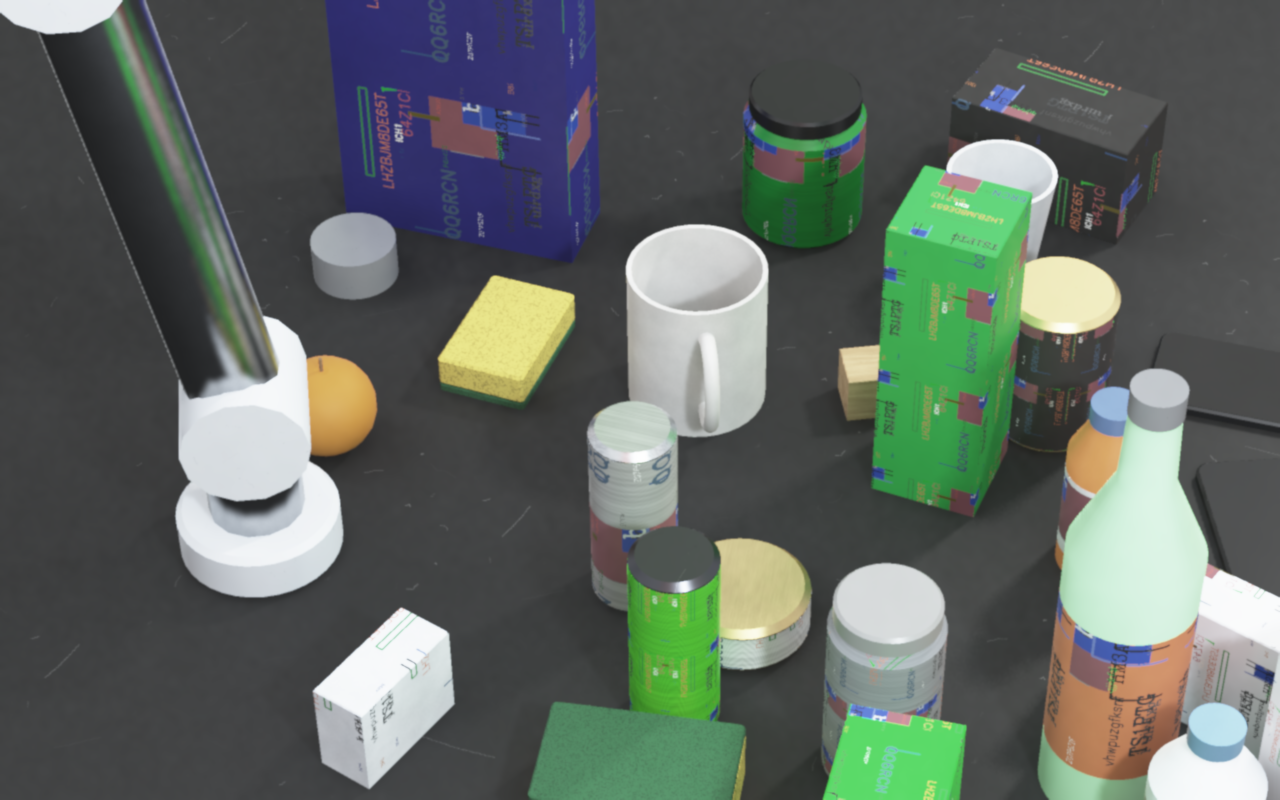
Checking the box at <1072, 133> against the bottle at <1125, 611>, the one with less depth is the bottle.
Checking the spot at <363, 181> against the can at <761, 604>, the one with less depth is the can at <761, 604>.
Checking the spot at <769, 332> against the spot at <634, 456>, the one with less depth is the spot at <634, 456>.
